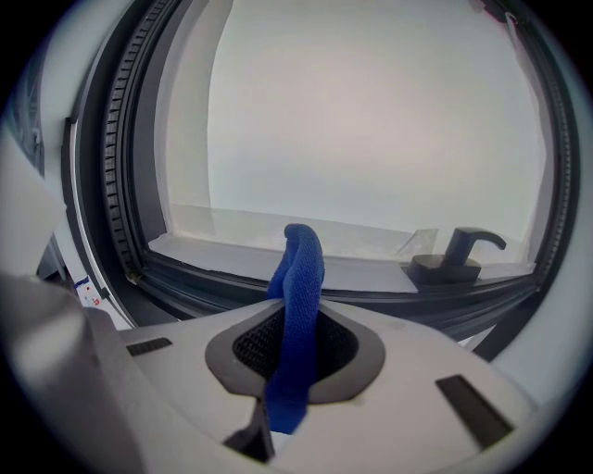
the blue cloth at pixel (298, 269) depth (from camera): 0.087 metres
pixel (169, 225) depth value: 0.165 metres
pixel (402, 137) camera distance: 0.102 metres
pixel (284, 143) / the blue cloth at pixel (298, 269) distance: 0.117 metres
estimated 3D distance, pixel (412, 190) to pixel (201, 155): 0.240 metres
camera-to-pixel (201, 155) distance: 0.135 metres
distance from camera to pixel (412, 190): 0.118 metres
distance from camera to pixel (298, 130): 0.116 metres
